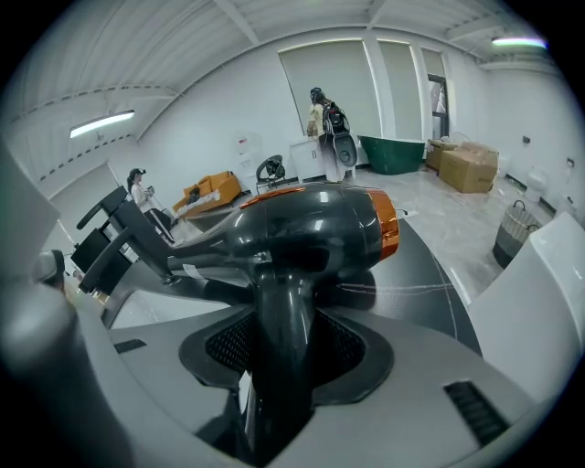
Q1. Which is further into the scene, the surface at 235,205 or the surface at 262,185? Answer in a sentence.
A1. Between the surface at 235,205 and the surface at 262,185, the more distant from the lens is the surface at 235,205.

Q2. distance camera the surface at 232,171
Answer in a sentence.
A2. The range from the camera to the surface at 232,171 is 8.9 feet.

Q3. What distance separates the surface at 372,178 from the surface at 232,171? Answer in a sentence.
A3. A straight line from the surface at 372,178 to the surface at 232,171 would be 8.9 feet long.

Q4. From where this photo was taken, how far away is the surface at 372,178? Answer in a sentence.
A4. The surface at 372,178 sits 6.5 feet from the camera.

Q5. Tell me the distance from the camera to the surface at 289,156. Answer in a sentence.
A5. The camera depth at the surface at 289,156 is 8.3 feet.

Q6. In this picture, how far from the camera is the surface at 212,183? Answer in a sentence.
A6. The camera sees the surface at 212,183 at a depth of 9.0 feet.

